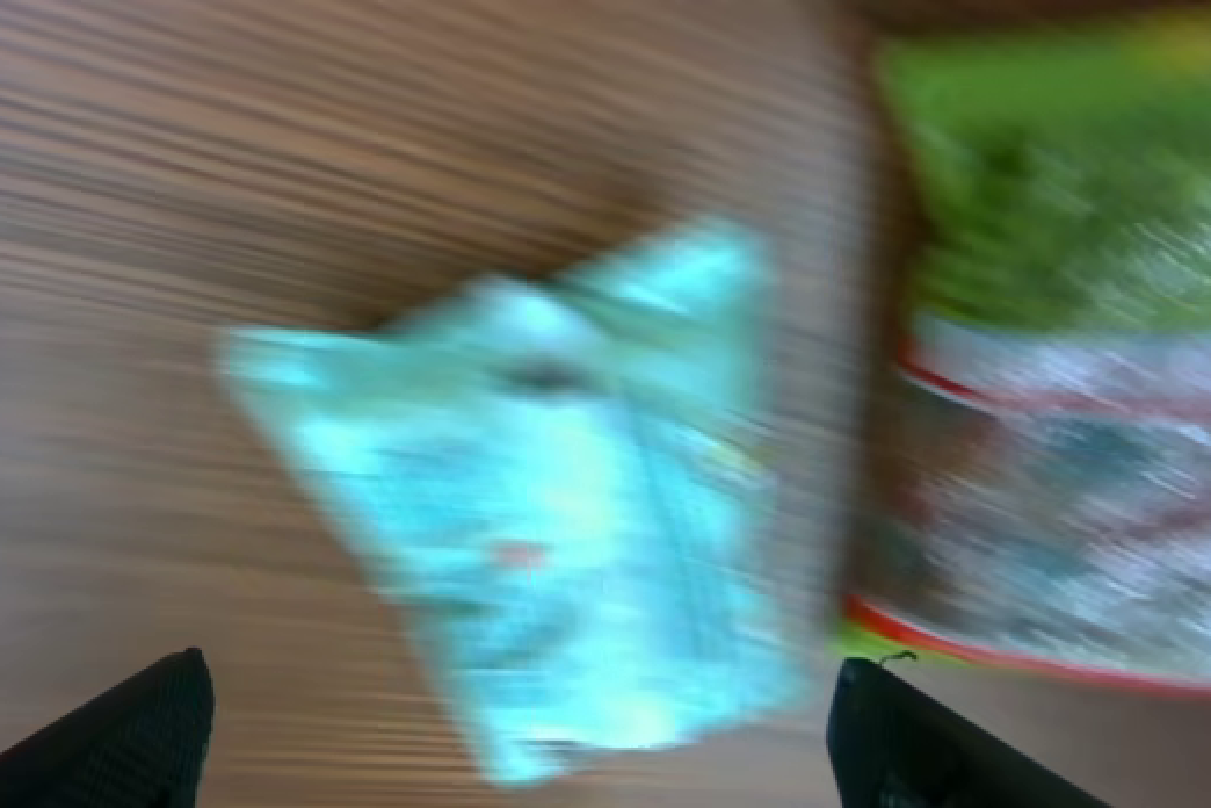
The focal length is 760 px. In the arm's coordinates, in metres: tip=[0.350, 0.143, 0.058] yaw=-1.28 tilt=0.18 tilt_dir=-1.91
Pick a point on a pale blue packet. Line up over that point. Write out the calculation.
Pale blue packet: at (523, 442)
Spot straight below the gripper: (473, 423)
Gap right in the picture ≈ 0.010 m
Gap up in the picture ≈ -0.005 m
Picture right, in the arm's axes = (cos(yaw), sin(yaw)) = (cos(-1.28), sin(-1.28)) = (0.287, -0.958)
Picture up, in the arm's axes = (-sin(yaw), cos(yaw)) = (0.958, 0.287)
Move = gap right × picture right + gap up × picture up = 0.010 × (0.287, -0.958) + (-0.005) × (0.958, 0.287) = (-0.002, -0.011) m
Target = tip + move = (0.350, 0.143) + (-0.002, -0.011) = (0.348, 0.132) m
Length of the move = √((-0.002)² + (-0.011)²) = 0.011 m
Lined up already (within 0.02 m)? 0.011 < 0.02, so yes
